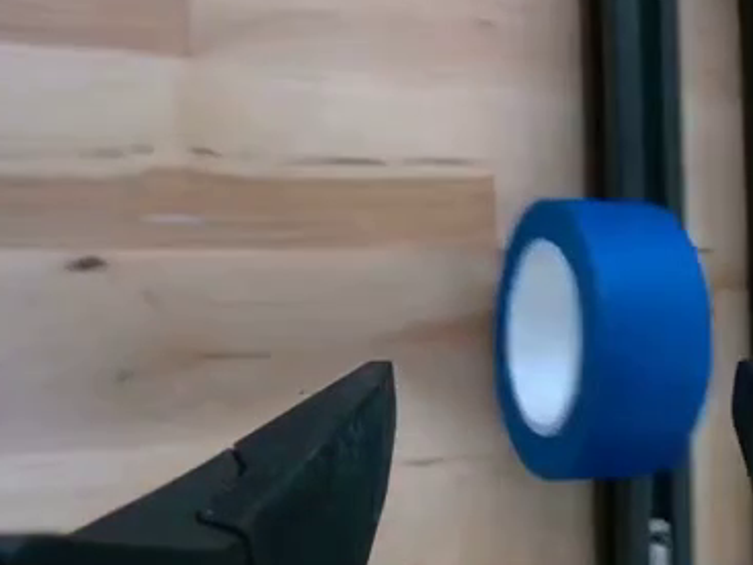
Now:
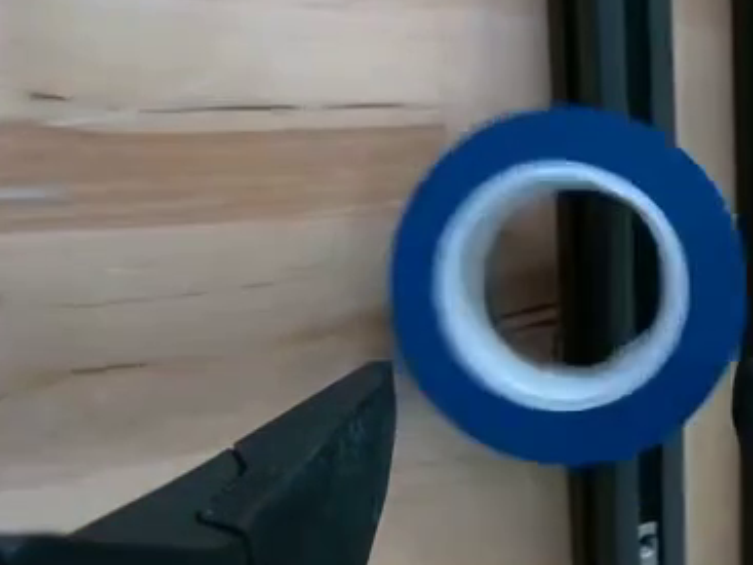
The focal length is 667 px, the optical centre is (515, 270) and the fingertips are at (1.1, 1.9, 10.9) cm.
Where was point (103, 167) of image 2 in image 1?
[240, 203]
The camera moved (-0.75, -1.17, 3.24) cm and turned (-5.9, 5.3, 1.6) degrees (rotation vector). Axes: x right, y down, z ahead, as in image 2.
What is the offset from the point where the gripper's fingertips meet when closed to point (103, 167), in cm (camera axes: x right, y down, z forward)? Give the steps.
Match in image 1: (240, 203)
Lens distortion: small
Corrected for the turn = (240, 203) rotated by (5.9, -5.3, -1.6) degrees = (157, 137)
Disparity in x = 157 − 103 = 54 px
Pixels from centre = 157 − 515 = -358 px
Depth = (focal length × move right − pixels from centre × move ahead) / disparity = (667 × (-0.75) − (-358) × 3.24) / 54 = (-500.25 − (-1159.92)) / 54 = 659.67 / 54 = 12.2 cm
Right of the camera = (x − centre x) × depth / focal length = (103 − 515) × 12.2 / 667 = -7.5 cm
Down from the camera = (y − centre y) × depth / focal length = (167 − 270) × 12.2 / 667 = -1.9 cm
From the fingertips = (right, down, depth) − fingertips = (-7.5, -1.9, 12.2) − (1.1, 1.9, 10.9) = (-8.6, -3.8, 1.3) cm
Is that point where the fingertips would close? no
